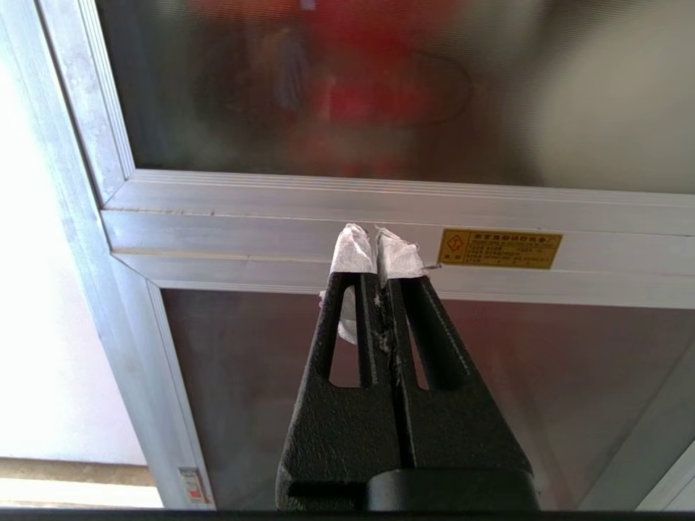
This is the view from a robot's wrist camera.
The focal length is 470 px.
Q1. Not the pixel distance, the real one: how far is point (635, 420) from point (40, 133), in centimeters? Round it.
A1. 60 cm

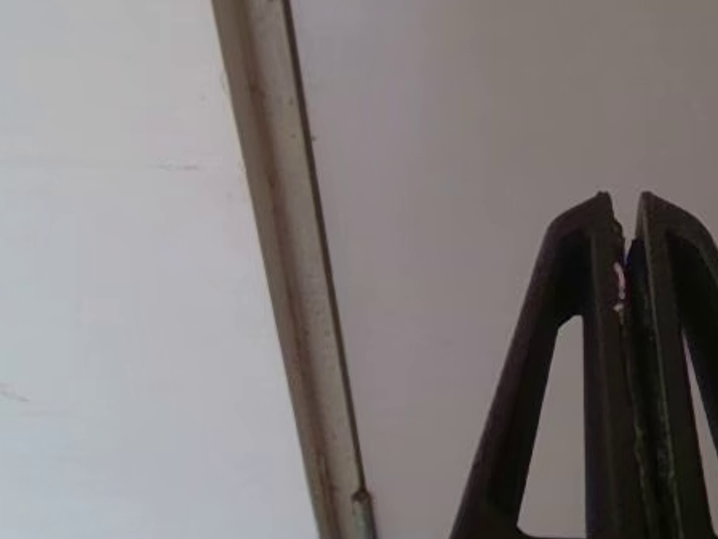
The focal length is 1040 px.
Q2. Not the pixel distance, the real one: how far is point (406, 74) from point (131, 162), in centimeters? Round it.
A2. 18 cm

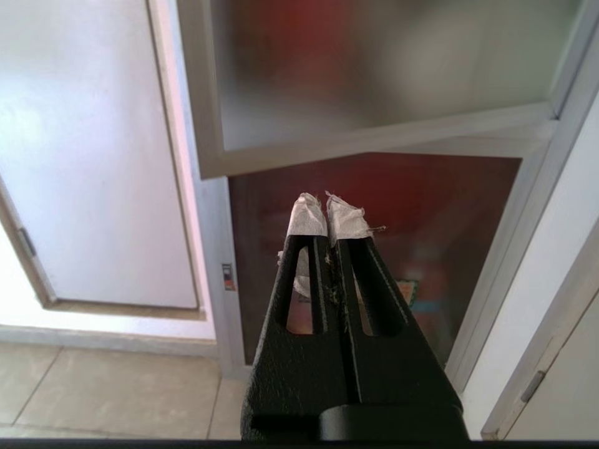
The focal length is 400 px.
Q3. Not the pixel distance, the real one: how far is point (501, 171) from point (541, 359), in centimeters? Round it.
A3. 40 cm

